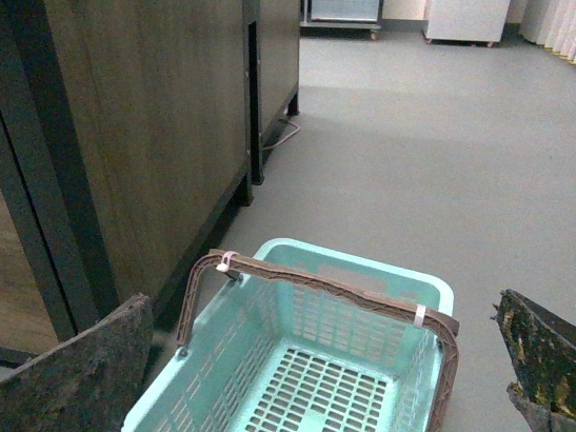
Seen from the camera, the dark wooden cabinet at [143, 116] lies at a depth of 0.529 m.
Pixel [97, 201] has a depth from the camera of 0.456 m.
Looking through the camera, pixel [223, 376] is about 0.553 m away.
Pixel [258, 298] lies at roughly 0.625 m from the camera.
Measured from the camera, pixel [406, 370] is 0.628 m away.
The dark wooden cabinet at [143, 116] lies at a distance from pixel [406, 370] of about 0.517 m.
The range from the camera to pixel [329, 390] is 0.650 m.
The 3D distance between pixel [329, 390] and pixel [426, 391] comes to 0.254 m.
